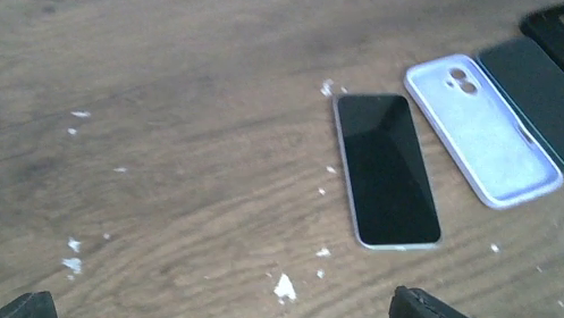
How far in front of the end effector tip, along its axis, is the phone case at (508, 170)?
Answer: 27.6 centimeters
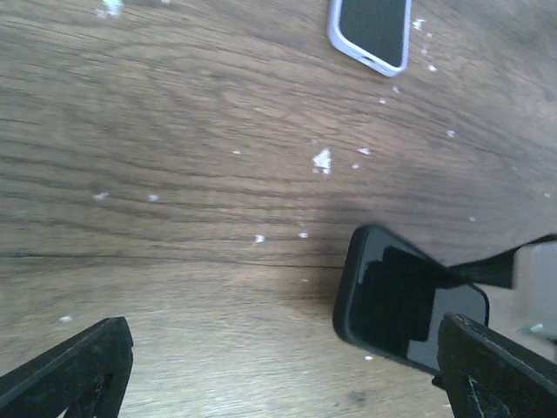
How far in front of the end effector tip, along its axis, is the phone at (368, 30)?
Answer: 24.2 centimeters
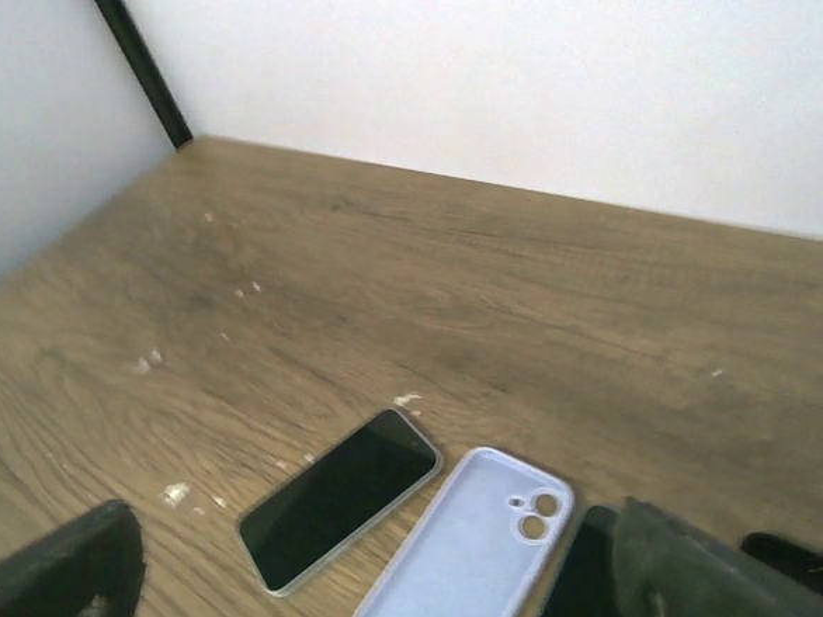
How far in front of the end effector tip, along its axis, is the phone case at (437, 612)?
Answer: 15.3 centimeters
